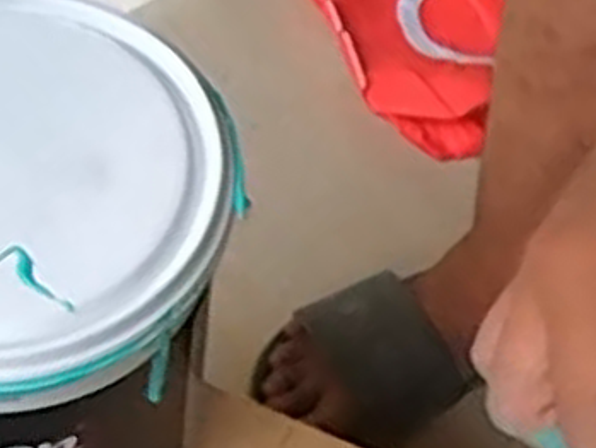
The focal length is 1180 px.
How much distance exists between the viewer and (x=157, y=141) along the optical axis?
45.0cm

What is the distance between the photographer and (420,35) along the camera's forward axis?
101.8 cm

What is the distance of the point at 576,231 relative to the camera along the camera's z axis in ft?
1.023

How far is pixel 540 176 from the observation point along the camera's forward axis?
70.9 centimetres

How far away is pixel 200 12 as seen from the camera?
1.033 meters

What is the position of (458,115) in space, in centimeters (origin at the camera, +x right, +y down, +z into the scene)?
(12.1, -8.2, 92.2)

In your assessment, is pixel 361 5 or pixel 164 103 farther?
pixel 361 5

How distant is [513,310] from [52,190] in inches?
7.13

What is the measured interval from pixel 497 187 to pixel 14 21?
1.168 feet

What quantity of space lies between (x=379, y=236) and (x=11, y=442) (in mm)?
540

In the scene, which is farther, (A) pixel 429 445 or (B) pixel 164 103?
(A) pixel 429 445

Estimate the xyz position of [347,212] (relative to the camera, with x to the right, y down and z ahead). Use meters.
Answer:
(0.039, -0.008, 0.947)

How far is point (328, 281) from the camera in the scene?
930mm

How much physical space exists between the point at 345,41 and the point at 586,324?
0.691 meters

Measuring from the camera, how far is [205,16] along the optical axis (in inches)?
40.63

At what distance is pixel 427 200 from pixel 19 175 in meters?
0.558

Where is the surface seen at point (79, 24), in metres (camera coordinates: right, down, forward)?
(-0.088, -0.080, 0.475)

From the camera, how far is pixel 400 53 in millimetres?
1003

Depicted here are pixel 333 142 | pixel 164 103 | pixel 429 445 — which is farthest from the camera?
pixel 333 142

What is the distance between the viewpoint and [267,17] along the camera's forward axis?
1044 millimetres

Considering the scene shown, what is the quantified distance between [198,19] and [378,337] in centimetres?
37.6

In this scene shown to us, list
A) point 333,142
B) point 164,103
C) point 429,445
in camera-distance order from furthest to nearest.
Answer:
point 333,142 > point 429,445 > point 164,103
